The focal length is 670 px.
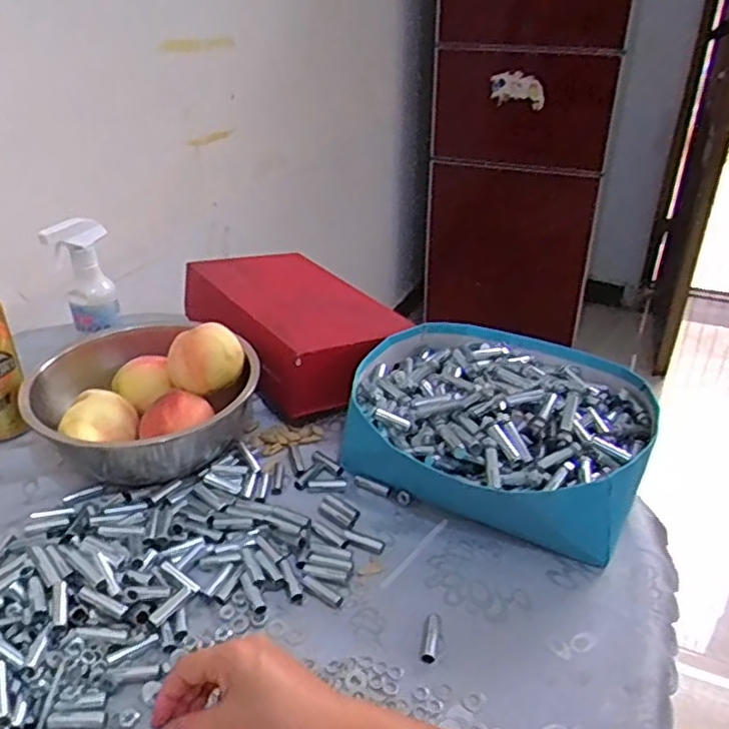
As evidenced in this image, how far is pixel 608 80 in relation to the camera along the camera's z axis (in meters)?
1.704

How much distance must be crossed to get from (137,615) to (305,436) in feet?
0.931

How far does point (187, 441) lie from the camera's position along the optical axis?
675 millimetres

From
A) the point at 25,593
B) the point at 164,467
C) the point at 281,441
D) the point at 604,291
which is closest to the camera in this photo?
the point at 25,593

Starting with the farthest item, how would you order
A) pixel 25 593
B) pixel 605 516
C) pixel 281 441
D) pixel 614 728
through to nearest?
pixel 281 441
pixel 605 516
pixel 25 593
pixel 614 728

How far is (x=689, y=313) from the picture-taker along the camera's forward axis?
2.627 metres

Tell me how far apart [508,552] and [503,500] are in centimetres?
7.0

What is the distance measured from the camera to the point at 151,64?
1.151 metres

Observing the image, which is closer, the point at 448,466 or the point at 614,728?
the point at 614,728

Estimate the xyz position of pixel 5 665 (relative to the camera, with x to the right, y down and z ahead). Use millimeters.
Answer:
(-258, 216, 481)

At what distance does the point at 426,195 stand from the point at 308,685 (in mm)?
2032

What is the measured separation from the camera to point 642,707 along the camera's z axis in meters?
0.494

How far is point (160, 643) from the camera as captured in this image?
530 mm

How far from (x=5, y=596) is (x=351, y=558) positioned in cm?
28.3

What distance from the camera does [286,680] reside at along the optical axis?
42.5 centimetres

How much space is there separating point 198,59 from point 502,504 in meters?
1.020

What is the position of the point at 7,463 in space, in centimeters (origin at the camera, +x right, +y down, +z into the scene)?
(-38.0, 10.5, 71.3)

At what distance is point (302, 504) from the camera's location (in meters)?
0.666

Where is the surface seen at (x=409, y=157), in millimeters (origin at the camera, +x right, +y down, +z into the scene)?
(144, -668, 2164)

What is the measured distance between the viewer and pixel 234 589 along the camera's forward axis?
0.572 m

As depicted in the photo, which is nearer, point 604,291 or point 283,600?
point 283,600

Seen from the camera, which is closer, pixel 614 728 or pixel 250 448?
pixel 614 728

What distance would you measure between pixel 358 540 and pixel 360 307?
328 mm
